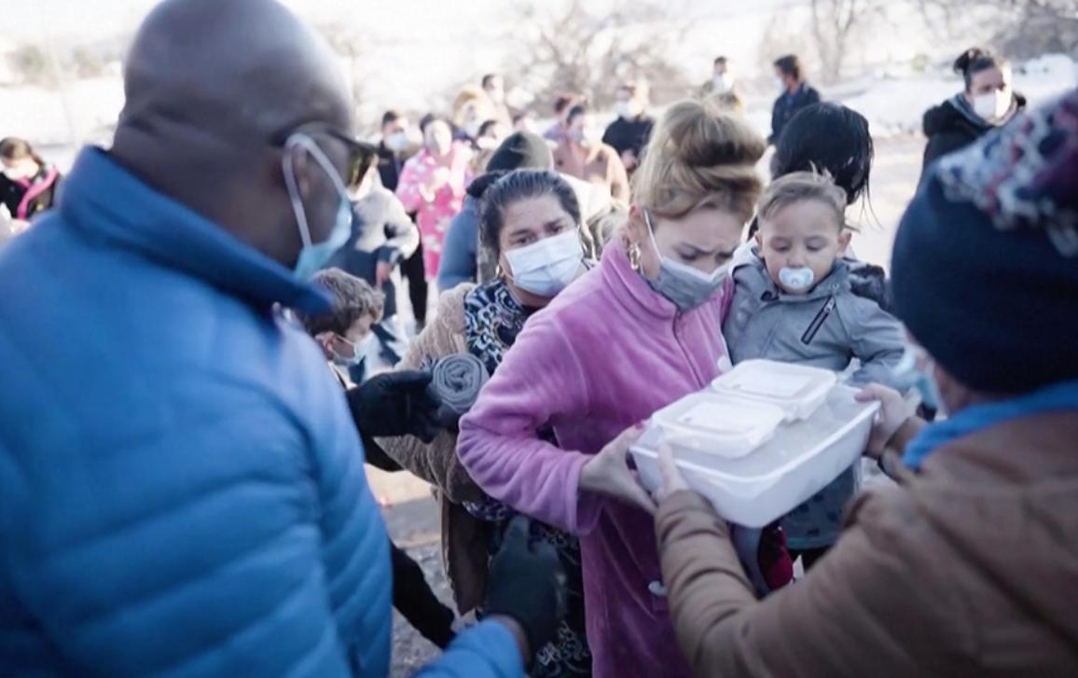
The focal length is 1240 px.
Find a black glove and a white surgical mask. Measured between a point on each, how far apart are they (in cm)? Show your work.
Black glove: at (527, 585), depth ≈ 159.5 cm
White surgical mask: at (339, 222), depth ≈ 139.1 cm
Offset across the image ≈ 49.2 cm
Depth offset = 159.5 − 139.1 = 20.4 cm
Straight-line distance = √(offset across the image² + depth offset²) = √(49.2² + 20.4²) = 53.3 cm
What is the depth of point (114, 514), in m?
1.130
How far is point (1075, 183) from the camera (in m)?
1.146
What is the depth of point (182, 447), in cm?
114.7
